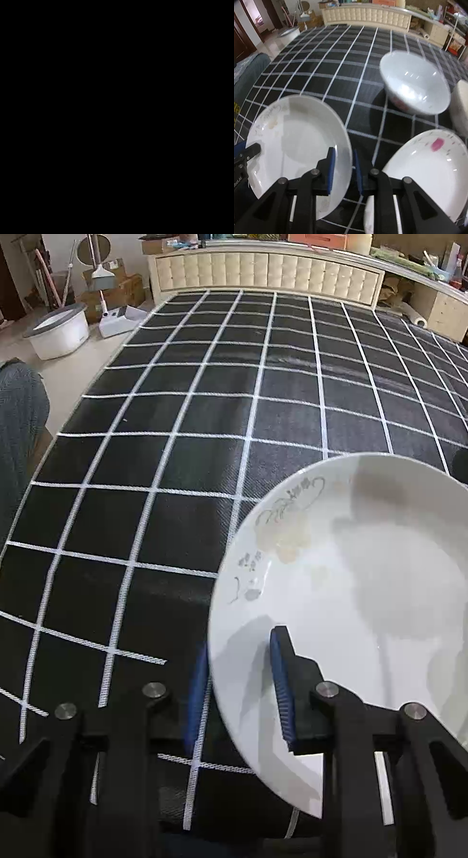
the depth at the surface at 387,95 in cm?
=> Roughly 17.3 centimeters
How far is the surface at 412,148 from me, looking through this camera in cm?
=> Roughly 11.0 centimeters
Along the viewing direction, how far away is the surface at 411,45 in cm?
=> Roughly 24.5 centimeters
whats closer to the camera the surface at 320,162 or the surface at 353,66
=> The surface at 320,162
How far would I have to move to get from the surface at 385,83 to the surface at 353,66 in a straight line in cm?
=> Roughly 10.8 centimeters
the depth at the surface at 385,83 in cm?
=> Roughly 12.3 centimeters
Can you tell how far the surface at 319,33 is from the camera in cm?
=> Roughly 29.7 centimeters
